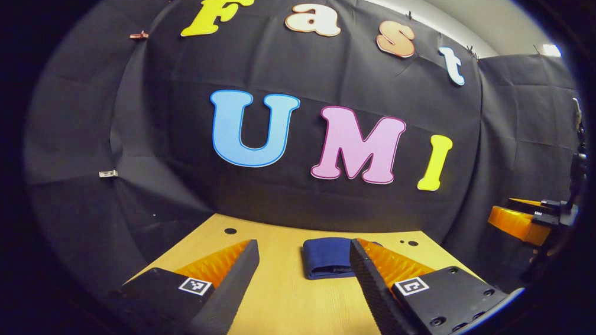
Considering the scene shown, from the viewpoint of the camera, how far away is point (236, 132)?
2.215 ft

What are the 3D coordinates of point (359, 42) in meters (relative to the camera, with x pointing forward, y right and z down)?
(0.603, 0.259, -0.599)

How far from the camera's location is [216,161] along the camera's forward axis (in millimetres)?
707

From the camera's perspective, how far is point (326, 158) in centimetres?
70.4

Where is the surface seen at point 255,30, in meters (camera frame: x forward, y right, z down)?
(0.576, -0.189, -0.643)

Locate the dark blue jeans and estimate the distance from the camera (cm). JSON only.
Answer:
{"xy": [327, 257], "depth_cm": 58.4}

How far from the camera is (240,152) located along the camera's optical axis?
27.32 inches

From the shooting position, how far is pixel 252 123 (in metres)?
0.670

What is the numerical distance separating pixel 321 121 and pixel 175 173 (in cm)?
67.7

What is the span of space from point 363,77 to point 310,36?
11.71 inches

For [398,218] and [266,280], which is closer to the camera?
[266,280]

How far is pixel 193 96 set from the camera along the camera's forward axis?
0.637m

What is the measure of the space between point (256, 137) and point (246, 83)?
0.792 feet

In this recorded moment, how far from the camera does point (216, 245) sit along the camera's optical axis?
2.119 ft

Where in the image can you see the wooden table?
[288,318]

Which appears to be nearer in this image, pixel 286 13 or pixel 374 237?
pixel 286 13

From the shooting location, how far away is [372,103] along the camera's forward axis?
2.165ft

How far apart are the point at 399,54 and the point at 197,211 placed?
4.095 ft
